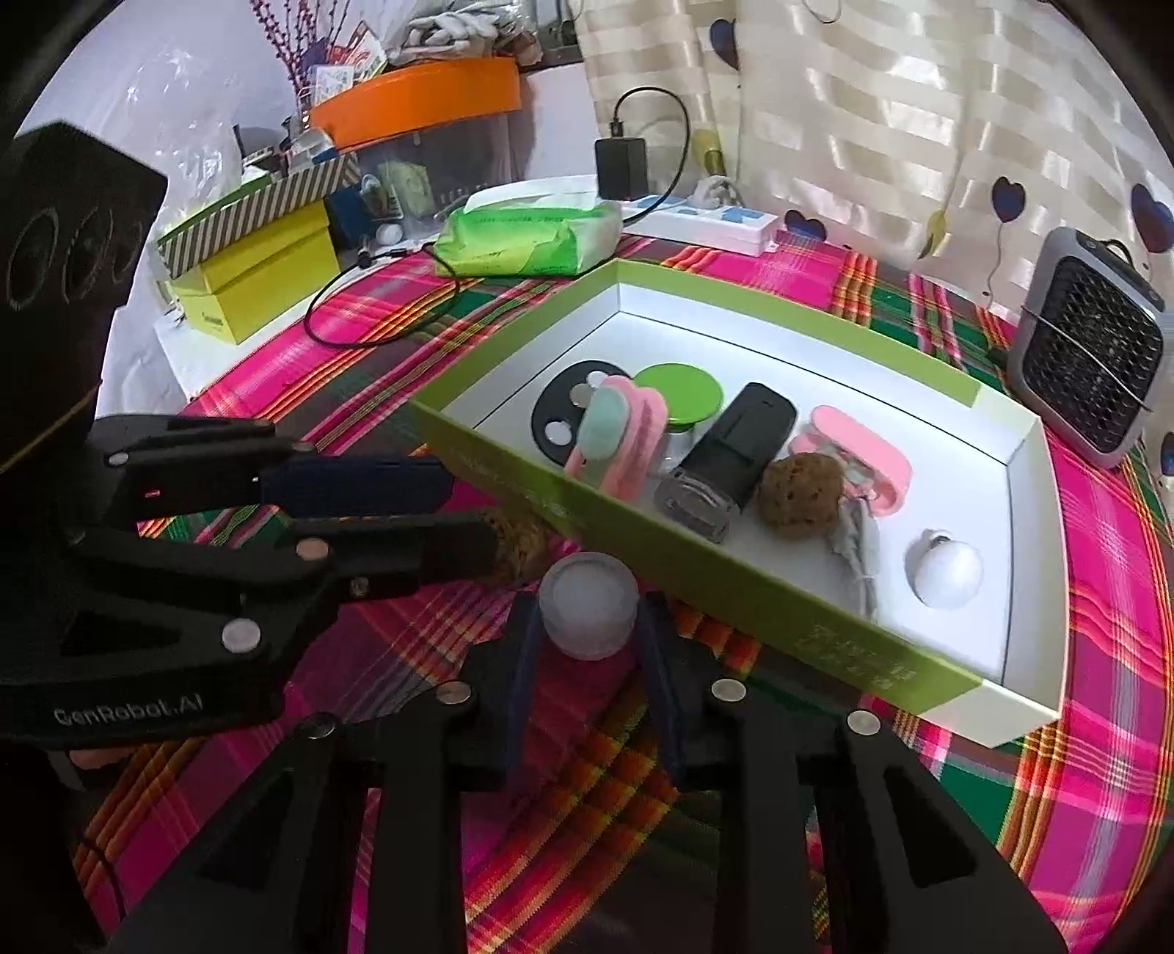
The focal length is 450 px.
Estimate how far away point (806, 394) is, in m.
0.19
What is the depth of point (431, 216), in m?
0.44
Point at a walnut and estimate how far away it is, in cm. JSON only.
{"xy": [517, 549], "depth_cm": 12.9}
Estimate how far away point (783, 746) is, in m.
0.06
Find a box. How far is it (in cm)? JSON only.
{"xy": [660, 569], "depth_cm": 12.7}
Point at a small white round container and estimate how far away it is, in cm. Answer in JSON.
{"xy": [587, 602], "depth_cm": 11.8}
